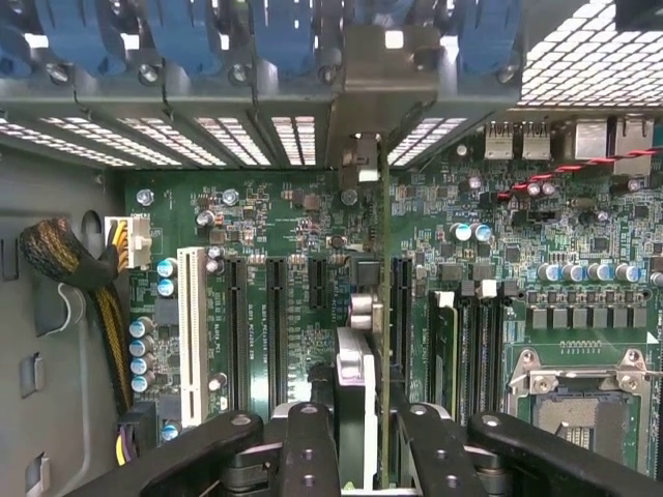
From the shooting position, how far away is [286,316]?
0.671 ft

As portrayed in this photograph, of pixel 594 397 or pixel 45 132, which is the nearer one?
pixel 45 132

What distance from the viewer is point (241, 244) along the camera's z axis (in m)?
0.203

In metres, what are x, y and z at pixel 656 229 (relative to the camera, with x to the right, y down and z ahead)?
(0.168, -0.013, 0.208)

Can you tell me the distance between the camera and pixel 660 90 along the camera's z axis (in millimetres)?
147

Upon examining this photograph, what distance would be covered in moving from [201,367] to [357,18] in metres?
0.167

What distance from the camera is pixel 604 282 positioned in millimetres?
208

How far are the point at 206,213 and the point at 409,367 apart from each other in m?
0.127

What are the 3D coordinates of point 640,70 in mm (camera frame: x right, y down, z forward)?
(100, -59, 130)

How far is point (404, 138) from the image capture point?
0.432 feet

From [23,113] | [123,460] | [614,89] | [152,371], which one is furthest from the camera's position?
[152,371]

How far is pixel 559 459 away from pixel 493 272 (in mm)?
130

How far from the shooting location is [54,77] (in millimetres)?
89

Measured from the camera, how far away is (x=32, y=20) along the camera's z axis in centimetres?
8.5

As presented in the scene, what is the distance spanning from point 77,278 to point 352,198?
0.121 m

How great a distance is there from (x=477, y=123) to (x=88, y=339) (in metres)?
0.181

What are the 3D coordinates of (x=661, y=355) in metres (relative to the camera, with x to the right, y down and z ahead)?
(0.173, 0.053, 0.211)

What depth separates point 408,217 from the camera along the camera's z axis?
204mm

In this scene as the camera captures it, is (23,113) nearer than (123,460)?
Yes

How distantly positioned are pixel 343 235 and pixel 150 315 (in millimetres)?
104

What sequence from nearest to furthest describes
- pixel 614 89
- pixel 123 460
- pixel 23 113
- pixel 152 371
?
pixel 23 113 → pixel 614 89 → pixel 123 460 → pixel 152 371

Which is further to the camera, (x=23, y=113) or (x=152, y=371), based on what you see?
(x=152, y=371)

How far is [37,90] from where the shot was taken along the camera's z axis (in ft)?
0.300
